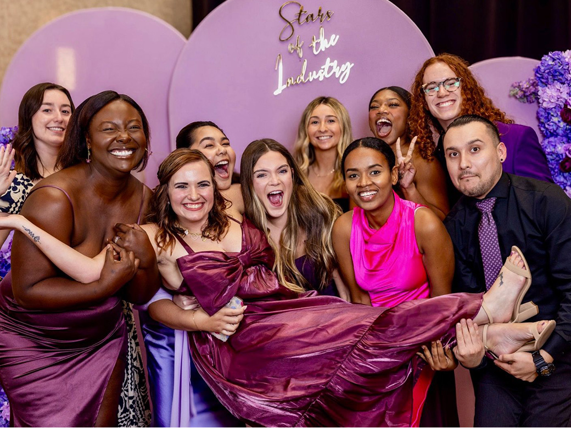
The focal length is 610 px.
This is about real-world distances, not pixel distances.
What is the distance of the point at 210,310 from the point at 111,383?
21.7 inches

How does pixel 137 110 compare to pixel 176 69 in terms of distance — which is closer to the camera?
pixel 137 110

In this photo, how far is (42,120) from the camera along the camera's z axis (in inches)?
131

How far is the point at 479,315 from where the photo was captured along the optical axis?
258 centimetres

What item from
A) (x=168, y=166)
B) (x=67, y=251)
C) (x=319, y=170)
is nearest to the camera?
(x=67, y=251)

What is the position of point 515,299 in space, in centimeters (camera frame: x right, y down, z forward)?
(95, 35, 255)

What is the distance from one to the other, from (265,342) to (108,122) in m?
1.18

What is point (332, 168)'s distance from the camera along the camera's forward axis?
377cm

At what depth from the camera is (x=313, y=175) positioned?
385cm

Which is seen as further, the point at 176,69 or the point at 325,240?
the point at 176,69

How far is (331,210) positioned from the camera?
323 centimetres

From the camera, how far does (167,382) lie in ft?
9.65

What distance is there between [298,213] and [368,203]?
43 cm

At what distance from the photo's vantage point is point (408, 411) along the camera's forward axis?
8.67 ft

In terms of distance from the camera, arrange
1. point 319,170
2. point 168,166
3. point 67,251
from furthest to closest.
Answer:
point 319,170, point 168,166, point 67,251

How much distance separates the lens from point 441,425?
2857 millimetres

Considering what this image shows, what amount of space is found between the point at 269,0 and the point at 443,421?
2671 millimetres

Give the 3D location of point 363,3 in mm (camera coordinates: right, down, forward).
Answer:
(477, -1288, 3744)

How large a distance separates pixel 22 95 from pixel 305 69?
1777 mm

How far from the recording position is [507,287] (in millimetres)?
2544

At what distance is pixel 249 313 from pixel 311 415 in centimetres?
53

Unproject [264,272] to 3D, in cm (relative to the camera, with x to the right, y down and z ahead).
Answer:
(-10, 28, 289)

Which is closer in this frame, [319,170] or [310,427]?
[310,427]
